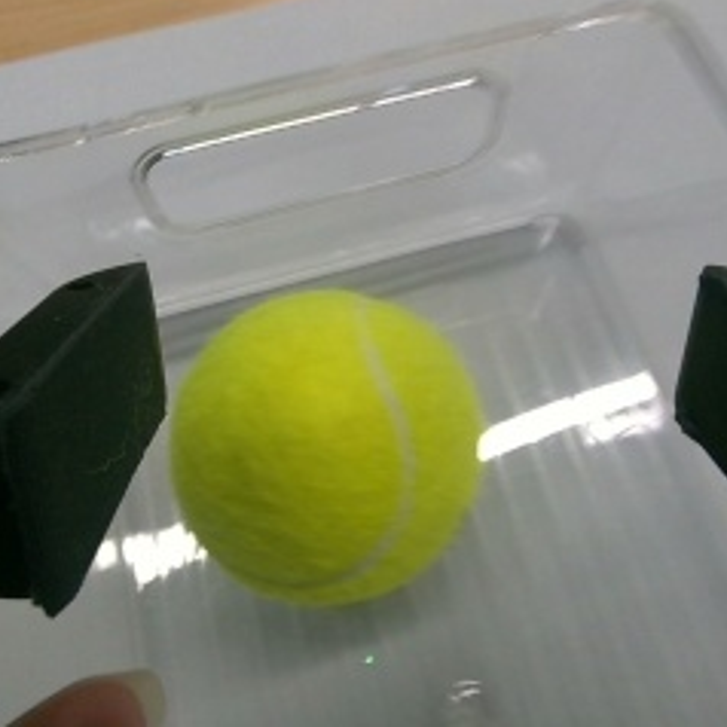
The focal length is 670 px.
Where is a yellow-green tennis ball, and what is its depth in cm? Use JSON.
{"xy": [328, 416], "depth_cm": 11.8}
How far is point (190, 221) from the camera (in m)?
0.214
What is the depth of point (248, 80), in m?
0.237
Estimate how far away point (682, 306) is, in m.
0.197
